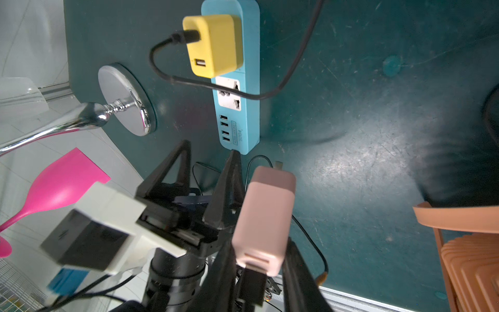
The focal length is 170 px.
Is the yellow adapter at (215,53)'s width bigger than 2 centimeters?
yes

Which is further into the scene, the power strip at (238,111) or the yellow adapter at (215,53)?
the power strip

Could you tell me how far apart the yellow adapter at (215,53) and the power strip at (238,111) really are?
0.066 meters

